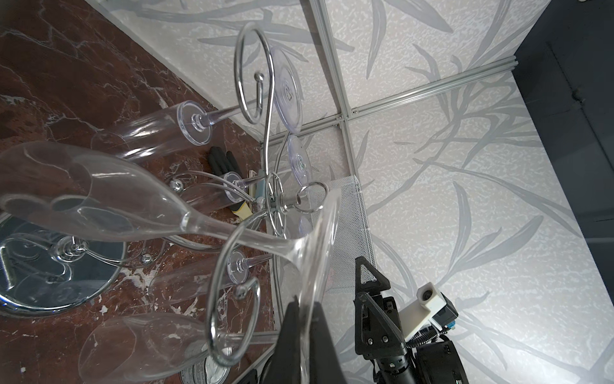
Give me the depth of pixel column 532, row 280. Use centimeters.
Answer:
about 61.6 centimeters
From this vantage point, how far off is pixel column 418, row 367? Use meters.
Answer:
about 0.349 meters
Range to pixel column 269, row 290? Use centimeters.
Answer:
about 76.7 centimeters
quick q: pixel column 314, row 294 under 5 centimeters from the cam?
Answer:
no
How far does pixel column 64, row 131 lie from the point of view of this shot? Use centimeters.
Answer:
about 31.8 centimeters
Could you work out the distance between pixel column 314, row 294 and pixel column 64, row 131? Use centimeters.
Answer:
about 44.4 centimeters
